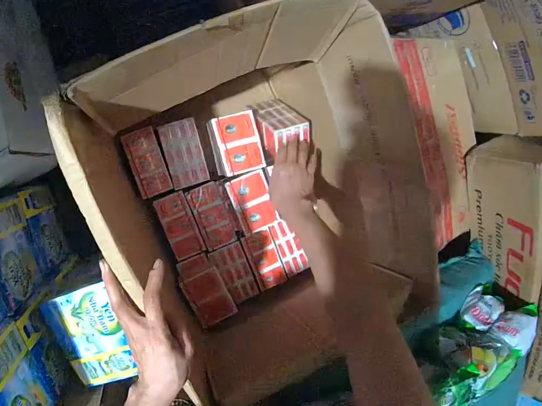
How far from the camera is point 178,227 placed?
24.57 inches

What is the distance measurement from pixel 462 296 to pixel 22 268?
38.16 inches

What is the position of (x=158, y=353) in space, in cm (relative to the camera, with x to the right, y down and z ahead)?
(-10.7, 14.8, 28.4)

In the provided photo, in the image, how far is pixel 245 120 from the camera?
1.949 feet

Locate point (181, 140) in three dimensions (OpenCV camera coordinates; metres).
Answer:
(-0.170, -0.125, 0.612)

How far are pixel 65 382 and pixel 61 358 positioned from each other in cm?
6.1

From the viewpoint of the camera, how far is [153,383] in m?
0.28

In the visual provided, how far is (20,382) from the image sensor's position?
0.41 meters

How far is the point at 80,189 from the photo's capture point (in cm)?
26.5

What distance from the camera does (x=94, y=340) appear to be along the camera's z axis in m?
0.59

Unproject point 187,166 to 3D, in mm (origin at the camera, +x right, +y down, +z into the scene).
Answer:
(-160, -72, 619)

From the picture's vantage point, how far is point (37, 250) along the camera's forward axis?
0.68 m

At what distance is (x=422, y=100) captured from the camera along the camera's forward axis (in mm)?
621

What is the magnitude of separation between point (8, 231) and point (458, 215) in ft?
3.38

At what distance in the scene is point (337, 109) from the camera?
523 mm
